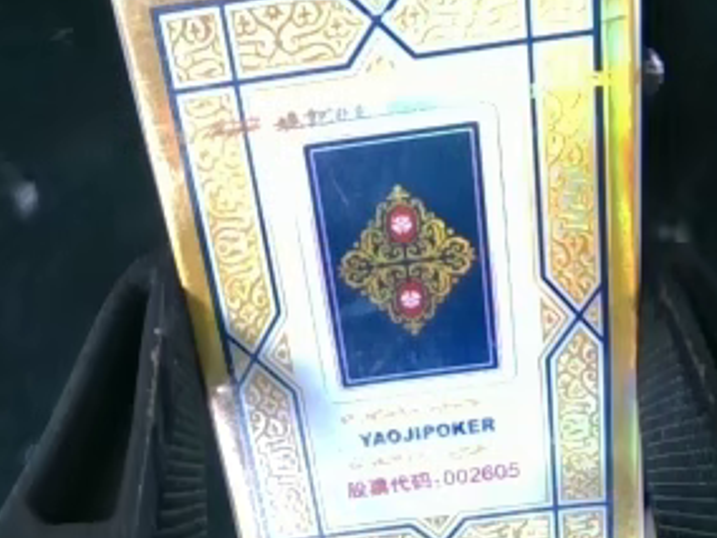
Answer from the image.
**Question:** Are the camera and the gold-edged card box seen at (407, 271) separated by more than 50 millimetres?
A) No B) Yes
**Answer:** B) Yes

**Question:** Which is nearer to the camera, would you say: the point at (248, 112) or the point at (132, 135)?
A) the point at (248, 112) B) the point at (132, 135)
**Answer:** A) the point at (248, 112)

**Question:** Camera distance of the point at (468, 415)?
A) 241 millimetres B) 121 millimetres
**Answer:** B) 121 millimetres

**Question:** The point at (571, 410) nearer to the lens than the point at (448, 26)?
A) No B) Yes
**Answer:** A) No

